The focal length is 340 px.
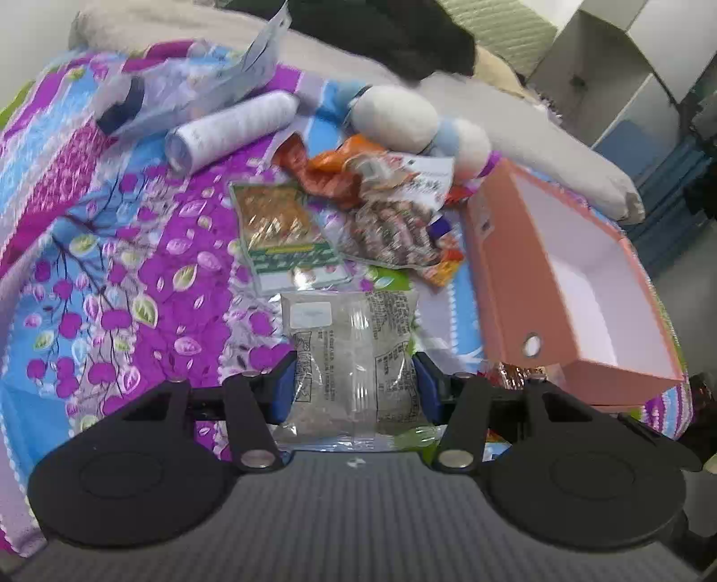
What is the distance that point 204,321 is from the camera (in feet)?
0.825

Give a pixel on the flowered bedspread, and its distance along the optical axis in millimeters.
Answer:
[135,251], 252 millimeters

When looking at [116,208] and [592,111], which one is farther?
[592,111]

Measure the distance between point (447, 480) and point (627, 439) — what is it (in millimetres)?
46

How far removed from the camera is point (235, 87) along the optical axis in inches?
13.22

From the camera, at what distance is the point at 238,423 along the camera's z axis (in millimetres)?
72

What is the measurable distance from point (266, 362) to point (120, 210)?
0.684 feet

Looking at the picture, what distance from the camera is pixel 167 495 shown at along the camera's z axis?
43 mm

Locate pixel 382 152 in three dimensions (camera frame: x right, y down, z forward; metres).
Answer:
(0.031, -0.166, 0.407)

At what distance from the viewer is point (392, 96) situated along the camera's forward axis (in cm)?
43.7

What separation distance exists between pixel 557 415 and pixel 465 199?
17.77 inches

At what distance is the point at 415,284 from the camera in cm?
36.5

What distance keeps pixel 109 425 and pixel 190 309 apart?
210mm

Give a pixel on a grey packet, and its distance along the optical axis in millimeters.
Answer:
[354,358], 144 millimeters

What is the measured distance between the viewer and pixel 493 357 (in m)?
0.336

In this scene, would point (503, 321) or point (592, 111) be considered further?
point (592, 111)

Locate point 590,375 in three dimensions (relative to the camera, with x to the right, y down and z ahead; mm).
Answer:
(217, 87, 251)

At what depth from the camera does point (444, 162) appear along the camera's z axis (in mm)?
429

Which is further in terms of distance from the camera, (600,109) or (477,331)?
(600,109)
